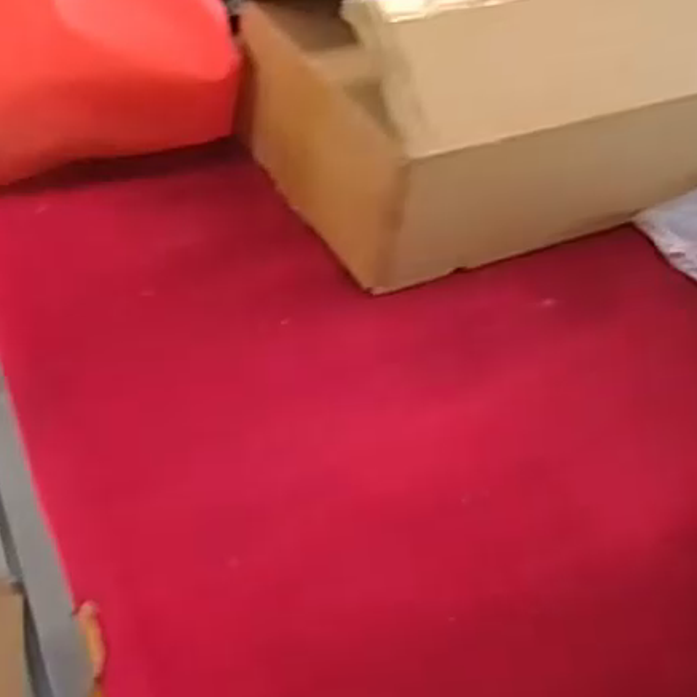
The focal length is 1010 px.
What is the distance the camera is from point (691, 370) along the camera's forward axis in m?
0.729

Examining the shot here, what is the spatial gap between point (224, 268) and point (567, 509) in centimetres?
28.8

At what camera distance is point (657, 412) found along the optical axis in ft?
2.299

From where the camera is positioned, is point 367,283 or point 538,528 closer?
point 538,528

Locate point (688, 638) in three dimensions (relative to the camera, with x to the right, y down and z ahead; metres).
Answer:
(0.184, 0.158, 0.576)

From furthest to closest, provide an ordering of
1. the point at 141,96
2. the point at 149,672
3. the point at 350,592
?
the point at 141,96 → the point at 350,592 → the point at 149,672

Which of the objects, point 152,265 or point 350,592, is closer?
point 350,592

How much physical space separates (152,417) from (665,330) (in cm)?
37.4

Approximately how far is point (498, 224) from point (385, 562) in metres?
0.285

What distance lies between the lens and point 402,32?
0.710 m

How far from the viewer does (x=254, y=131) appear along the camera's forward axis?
2.716 ft

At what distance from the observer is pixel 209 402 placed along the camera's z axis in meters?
0.632

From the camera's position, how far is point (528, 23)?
0.741 metres

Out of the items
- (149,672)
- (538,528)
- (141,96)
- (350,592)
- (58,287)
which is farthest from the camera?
(141,96)

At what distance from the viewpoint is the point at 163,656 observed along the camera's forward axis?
20.34 inches

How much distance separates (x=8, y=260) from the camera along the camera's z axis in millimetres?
712

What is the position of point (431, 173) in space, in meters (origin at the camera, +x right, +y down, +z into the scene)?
(0.054, -0.118, 0.683)

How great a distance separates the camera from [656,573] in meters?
0.612

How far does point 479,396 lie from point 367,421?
8.3cm

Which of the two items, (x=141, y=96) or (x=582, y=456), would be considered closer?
(x=582, y=456)

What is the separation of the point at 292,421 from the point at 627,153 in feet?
1.075

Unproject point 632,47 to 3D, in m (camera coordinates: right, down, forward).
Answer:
(0.203, -0.219, 0.755)

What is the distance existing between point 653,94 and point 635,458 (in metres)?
0.265
